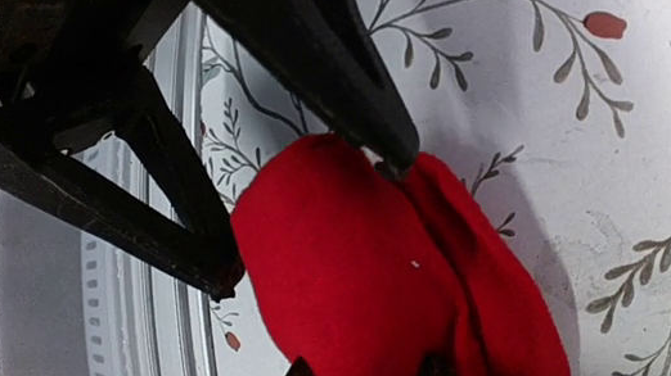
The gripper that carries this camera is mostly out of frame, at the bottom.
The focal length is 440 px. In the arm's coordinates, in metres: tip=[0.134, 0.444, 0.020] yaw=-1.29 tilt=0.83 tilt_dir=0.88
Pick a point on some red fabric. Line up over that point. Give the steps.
Red fabric: at (377, 273)
Where the gripper would land: (371, 372)
Offset right in the picture ≈ 0.012 m
Offset up in the picture ≈ 0.026 m
Picture right, in the arm's axes = (cos(yaw), sin(yaw)) = (cos(-1.29), sin(-1.29)) = (0.277, -0.961)
Picture up, in the arm's axes = (-sin(yaw), cos(yaw)) = (0.961, 0.277)
Move = offset right × picture right + offset up × picture up = 0.012 × (0.277, -0.961) + 0.026 × (0.961, 0.277) = (0.028, -0.004) m
Target = tip + move = (0.134, 0.444) + (0.028, -0.004) = (0.162, 0.440) m
Length of the move = √(0.028² + (-0.004)²) = 0.028 m
Lined up before moving (within 0.02 m)? 0.028 ≥ 0.02, so no
